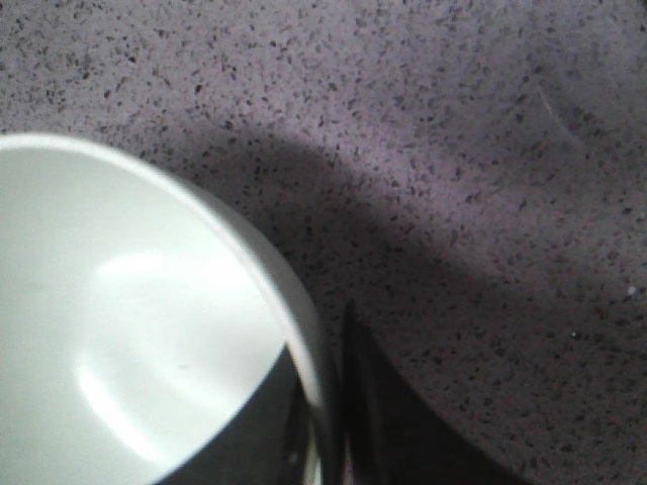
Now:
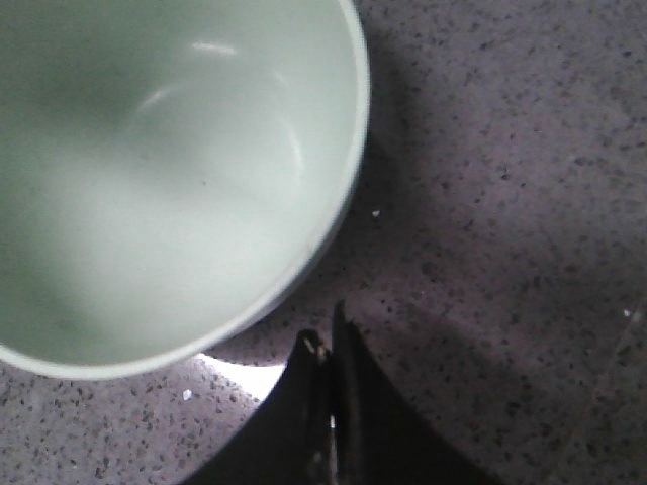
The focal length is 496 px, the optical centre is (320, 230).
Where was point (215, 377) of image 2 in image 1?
out of view
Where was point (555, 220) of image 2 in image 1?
[550, 398]
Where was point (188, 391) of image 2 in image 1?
out of view
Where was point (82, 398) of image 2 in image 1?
out of view
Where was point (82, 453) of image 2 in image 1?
out of view
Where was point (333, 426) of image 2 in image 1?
on the gripper
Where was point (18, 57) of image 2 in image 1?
out of view
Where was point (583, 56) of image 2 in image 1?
[579, 210]
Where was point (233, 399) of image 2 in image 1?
out of view
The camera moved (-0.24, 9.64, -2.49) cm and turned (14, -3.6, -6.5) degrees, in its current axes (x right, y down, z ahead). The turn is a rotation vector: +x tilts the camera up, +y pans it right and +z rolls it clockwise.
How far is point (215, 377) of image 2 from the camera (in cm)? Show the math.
In image 1: out of view, so can't triangulate
Estimated depth ~ 16.4 cm
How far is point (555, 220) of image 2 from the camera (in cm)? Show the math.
In image 1: (550, 398)
Lens distortion: small
Without the rotation = (550, 398) rotated by (-14, 3.6, 6.5) degrees = (592, 590)
Disparity in y = 590 - 220 = 370 px
Pixels from centre = 590 - 230 = 360 px
Depth = (focal length * move down - pixels from centre * move ahead) / disparity = (496 * 9.64 - 360 * (-2.49)) / 370 = (4781.44 - (-896.4)) / 370 = 5677.84 / 370 = 15.3 cm
